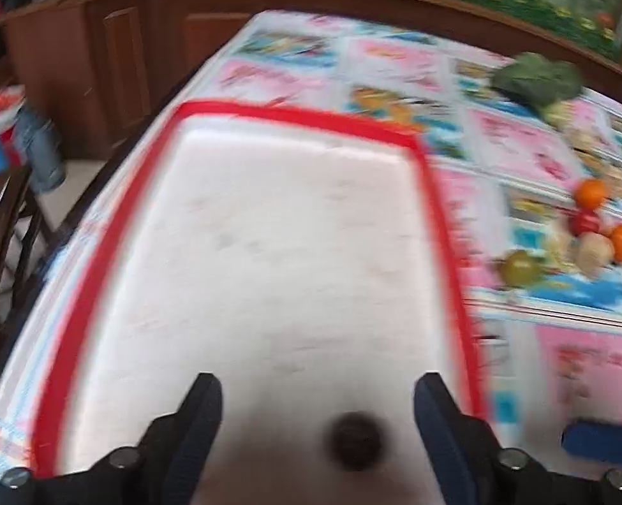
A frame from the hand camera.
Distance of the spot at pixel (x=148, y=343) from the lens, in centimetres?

18.8 cm

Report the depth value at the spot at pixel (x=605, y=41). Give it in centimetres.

98.8 cm

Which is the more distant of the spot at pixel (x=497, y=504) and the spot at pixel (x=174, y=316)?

the spot at pixel (x=174, y=316)

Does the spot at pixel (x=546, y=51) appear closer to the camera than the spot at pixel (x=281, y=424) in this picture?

no

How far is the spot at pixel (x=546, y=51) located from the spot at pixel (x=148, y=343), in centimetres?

144.6 cm

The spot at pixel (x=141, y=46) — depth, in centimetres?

118.3 cm

